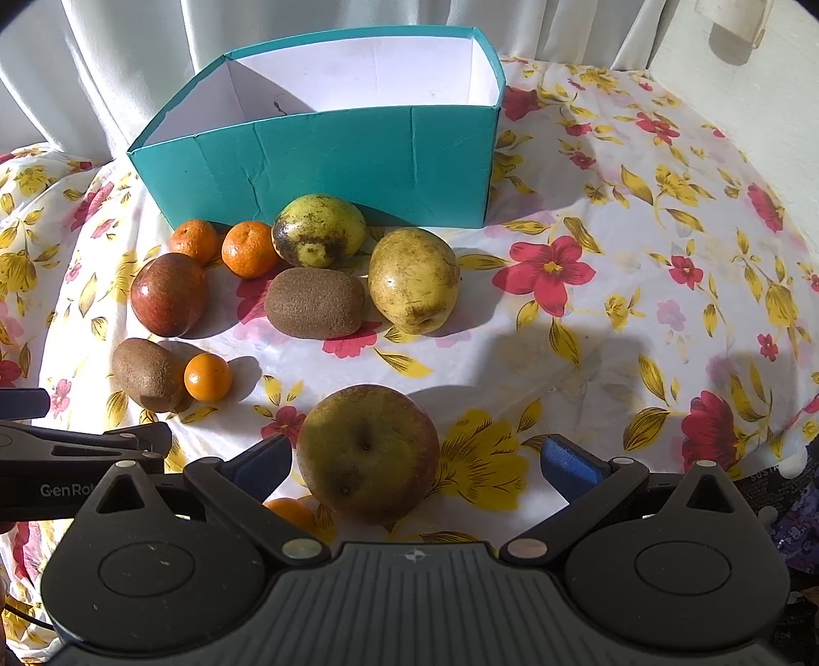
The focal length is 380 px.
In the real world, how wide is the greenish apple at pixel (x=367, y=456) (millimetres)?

67 millimetres

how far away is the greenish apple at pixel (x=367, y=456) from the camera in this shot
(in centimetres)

16.3 centimetres

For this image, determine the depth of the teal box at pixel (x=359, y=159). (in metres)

0.231 metres

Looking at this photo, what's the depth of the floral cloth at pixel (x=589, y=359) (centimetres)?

23.7 centimetres

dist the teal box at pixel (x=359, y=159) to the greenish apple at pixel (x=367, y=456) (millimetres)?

186 millimetres

